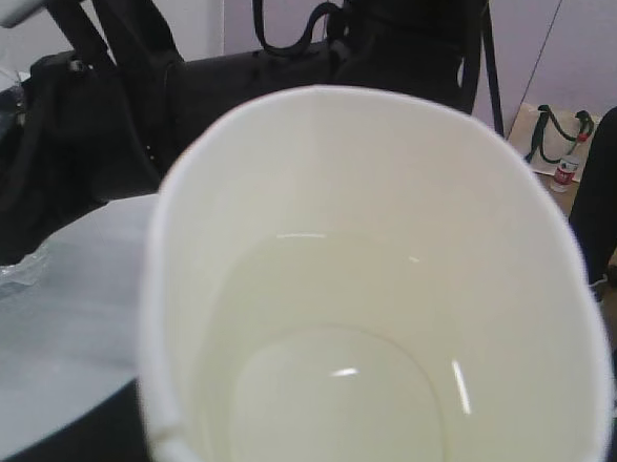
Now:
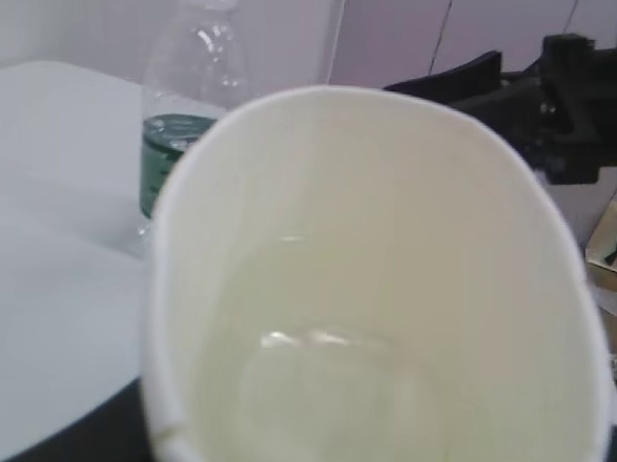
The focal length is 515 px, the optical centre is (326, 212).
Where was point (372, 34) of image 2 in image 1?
out of view
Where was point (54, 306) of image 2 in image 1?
out of view
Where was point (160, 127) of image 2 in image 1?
out of view
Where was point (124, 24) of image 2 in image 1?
out of view
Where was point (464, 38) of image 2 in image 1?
out of view
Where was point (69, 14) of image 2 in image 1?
out of view
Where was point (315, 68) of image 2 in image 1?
[204, 0]
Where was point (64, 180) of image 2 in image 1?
out of view
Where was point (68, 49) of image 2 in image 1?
out of view
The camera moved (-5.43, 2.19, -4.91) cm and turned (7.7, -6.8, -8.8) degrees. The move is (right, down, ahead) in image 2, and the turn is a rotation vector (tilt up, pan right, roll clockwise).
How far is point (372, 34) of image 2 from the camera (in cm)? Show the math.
Match in image 1: out of view, so can't triangulate
Depth ≈ 183.1 cm
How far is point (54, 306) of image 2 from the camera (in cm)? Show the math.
Match in image 1: out of view, so can't triangulate
Depth ≈ 28.3 cm
